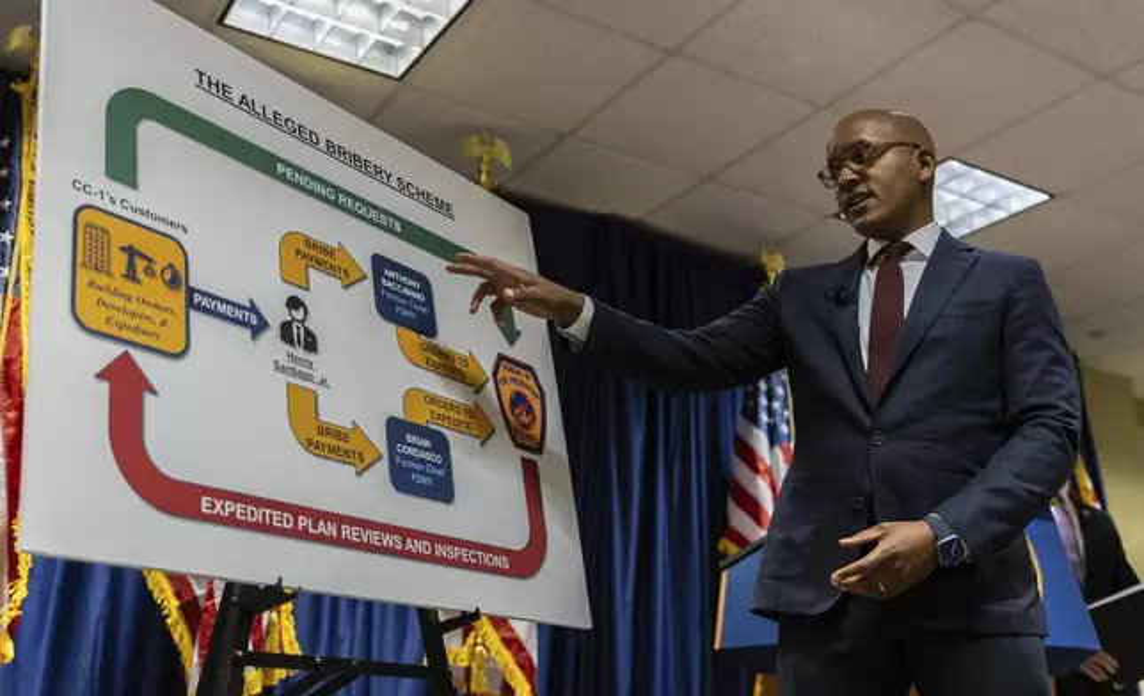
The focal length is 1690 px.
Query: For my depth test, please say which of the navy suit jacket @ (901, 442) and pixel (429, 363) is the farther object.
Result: pixel (429, 363)
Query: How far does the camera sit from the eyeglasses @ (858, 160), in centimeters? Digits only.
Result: 300.6
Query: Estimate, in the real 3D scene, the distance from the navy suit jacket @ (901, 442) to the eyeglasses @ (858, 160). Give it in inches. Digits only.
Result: 21.8
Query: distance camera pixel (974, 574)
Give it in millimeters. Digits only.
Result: 2648
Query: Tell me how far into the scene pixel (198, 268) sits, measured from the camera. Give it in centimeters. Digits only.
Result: 312.2
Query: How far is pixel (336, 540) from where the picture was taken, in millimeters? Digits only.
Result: 3129
